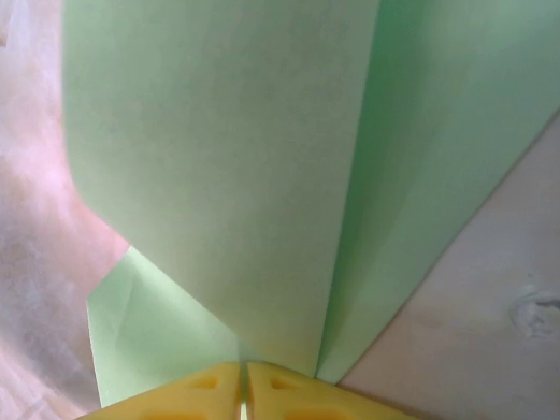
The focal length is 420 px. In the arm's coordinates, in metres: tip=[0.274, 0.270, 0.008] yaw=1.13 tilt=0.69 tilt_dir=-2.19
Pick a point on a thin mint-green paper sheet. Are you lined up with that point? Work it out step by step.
Thin mint-green paper sheet: at (482, 44)
Where the gripper would land if it went straight down: (247, 381)
Error right in the image: about 0.036 m
Error up in the image: about 0.068 m
Image right, in the arm's axes = (cos(yaw), sin(yaw)) = (cos(1.13), sin(1.13)) = (0.427, 0.904)
Image up, in the arm's axes = (-sin(yaw), cos(yaw)) = (-0.904, 0.427)
Move = error right * image right + error up * image up = 0.036 * (0.427, 0.904) + 0.068 * (-0.904, 0.427) = (-0.046, 0.062) m
Target = tip + move = (0.274, 0.270) + (-0.046, 0.062) = (0.228, 0.332) m
Length of the move = sqrt((-0.046)^2 + 0.062^2) = 0.077 m
Lined up (within 0.02 m)? 0.077 >= 0.02, so no
